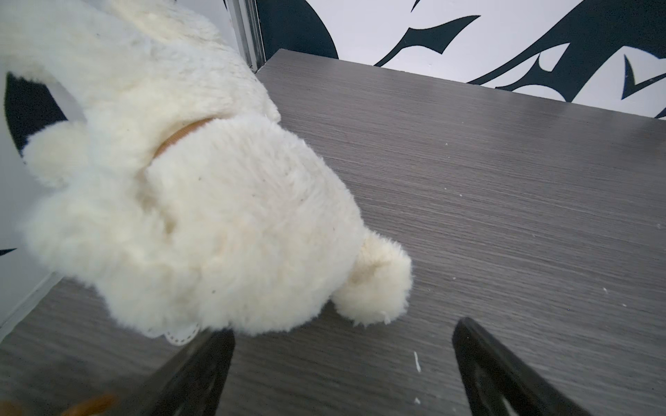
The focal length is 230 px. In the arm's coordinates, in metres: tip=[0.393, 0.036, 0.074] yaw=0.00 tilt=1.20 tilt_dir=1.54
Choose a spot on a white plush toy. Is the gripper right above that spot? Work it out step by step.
White plush toy: pixel (197, 215)
Where the gripper would land: (330, 362)
Error right in the image ≈ -0.053 m
Error up in the image ≈ 0.026 m
Image right, in the arm's axes = (cos(yaw), sin(yaw)) = (cos(0.00), sin(0.00)) = (1.000, 0.000)
Image up, in the arm's axes = (-sin(yaw), cos(yaw)) = (0.000, 1.000)
Move = error right · image right + error up · image up = -0.053 · (1.000, 0.000) + 0.026 · (0.000, 1.000) = (-0.053, 0.026) m
Goal = tip + move = (0.393, 0.036) + (-0.053, 0.026) = (0.340, 0.062) m
Distance to move = √((-0.053)² + 0.026²) = 0.059 m
Lined up (within 0.02 m)? 0.059 ≥ 0.02, so no
